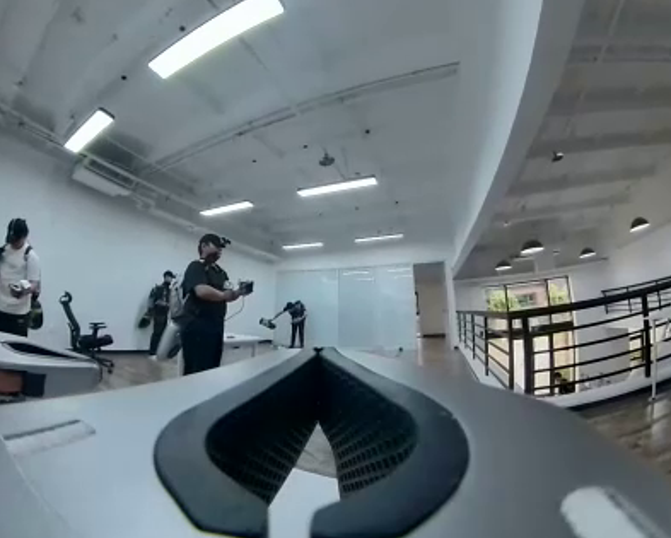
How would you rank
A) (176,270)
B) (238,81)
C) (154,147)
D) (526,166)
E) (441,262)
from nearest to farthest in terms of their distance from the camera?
(238,81) < (154,147) < (526,166) < (176,270) < (441,262)

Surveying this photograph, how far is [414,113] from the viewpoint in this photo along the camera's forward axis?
2.894m

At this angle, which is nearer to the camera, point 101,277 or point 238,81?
point 238,81

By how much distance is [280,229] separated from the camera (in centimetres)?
687.9

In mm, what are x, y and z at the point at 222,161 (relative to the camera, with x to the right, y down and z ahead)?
(-1984, -1853, 3991)

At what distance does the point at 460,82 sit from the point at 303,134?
217.9cm

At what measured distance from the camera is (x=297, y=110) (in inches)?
105.91

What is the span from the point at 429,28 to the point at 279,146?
8.712 feet

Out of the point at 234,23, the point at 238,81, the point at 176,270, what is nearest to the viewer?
the point at 234,23

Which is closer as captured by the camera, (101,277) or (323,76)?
(323,76)

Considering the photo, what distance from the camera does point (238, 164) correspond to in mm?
4133

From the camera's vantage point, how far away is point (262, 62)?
77.65 inches

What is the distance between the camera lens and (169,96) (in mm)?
2310

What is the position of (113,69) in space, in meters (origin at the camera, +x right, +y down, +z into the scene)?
(-2.469, -2.120, 1.715)

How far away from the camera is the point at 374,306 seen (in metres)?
6.347

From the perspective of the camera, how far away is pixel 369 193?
5.388 m

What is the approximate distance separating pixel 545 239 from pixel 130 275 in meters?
9.363

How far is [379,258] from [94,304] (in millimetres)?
6093

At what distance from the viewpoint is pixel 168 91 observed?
2.222 metres

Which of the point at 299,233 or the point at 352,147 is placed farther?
the point at 299,233

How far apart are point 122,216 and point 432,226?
6.865 metres

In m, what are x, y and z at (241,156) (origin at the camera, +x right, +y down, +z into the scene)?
(-1.572, -1.858, 3.844)

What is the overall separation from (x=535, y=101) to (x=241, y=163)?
13.838 feet
